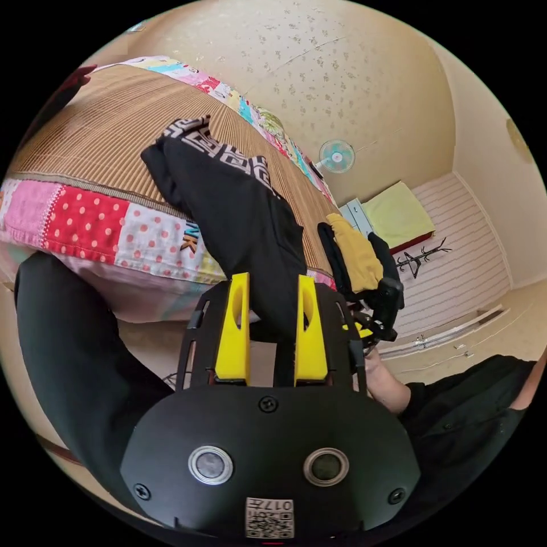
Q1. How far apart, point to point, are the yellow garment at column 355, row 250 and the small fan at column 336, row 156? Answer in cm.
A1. 155.6 centimeters

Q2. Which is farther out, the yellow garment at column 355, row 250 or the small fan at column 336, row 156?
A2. the small fan

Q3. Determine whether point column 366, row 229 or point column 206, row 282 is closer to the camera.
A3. point column 206, row 282

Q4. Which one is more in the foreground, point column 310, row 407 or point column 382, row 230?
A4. point column 310, row 407

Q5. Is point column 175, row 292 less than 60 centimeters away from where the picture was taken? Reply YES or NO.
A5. YES

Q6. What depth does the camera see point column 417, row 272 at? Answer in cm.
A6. 195.6 centimeters

